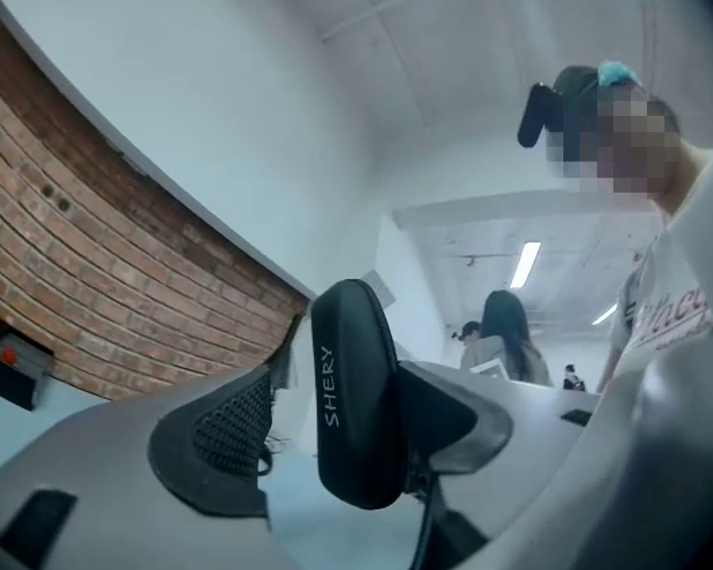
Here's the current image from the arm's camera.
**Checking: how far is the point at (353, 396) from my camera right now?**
9.5 cm

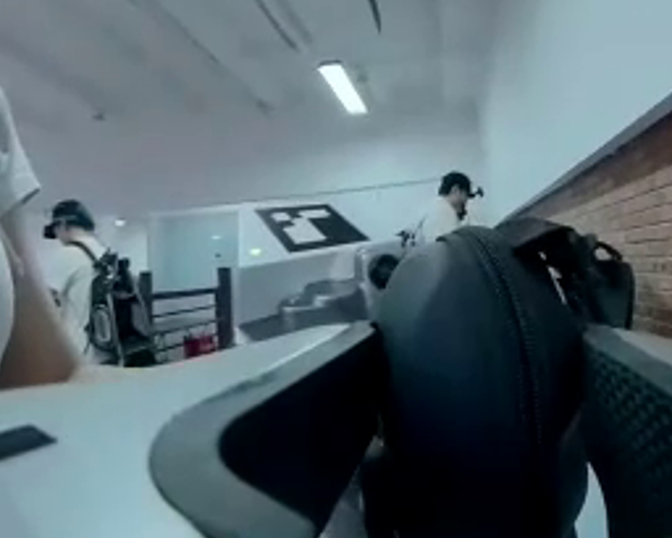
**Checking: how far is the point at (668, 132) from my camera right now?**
88.0 cm

